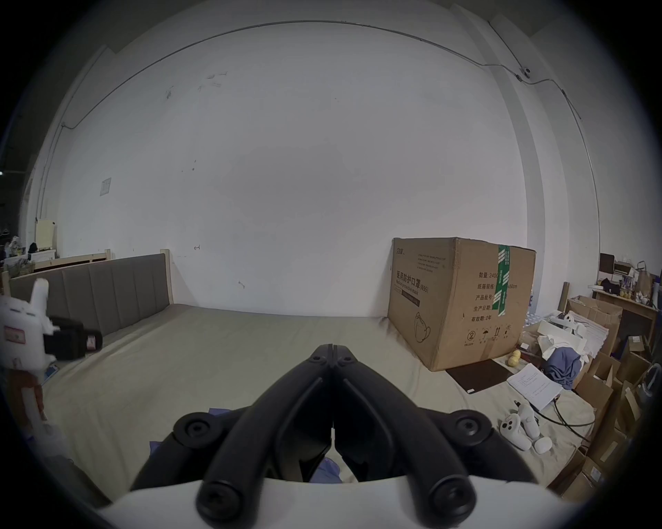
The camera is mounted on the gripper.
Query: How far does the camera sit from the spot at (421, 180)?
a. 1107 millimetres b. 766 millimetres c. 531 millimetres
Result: a
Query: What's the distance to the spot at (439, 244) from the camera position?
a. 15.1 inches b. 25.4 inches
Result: b
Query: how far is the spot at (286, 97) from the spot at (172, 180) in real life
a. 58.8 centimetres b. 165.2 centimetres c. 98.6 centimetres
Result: c
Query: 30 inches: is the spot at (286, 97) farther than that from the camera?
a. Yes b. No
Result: a
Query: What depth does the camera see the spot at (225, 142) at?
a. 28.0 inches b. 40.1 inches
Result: b
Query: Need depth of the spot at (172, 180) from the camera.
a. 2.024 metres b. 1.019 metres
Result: b
